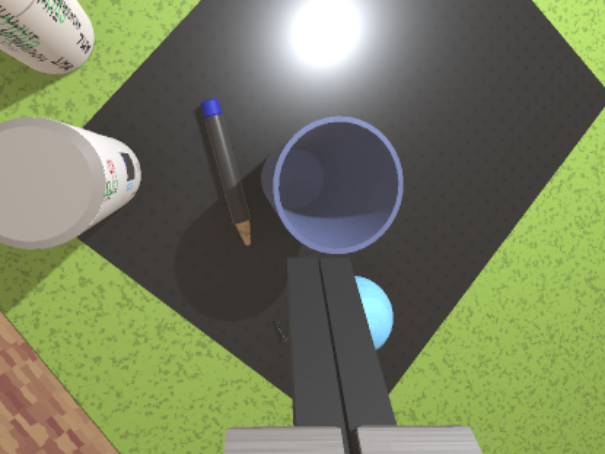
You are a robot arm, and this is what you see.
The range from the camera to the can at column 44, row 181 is 5.9 inches.
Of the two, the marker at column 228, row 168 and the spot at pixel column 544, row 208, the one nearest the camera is the marker at column 228, row 168.
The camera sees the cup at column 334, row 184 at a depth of 11.8 inches.
